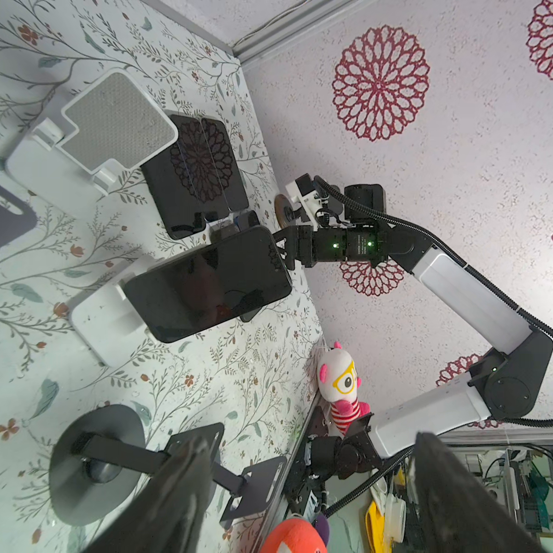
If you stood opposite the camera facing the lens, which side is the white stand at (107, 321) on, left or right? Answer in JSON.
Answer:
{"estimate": "right"}
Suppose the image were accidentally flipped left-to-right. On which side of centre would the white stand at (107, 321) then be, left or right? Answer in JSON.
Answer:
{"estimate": "right"}
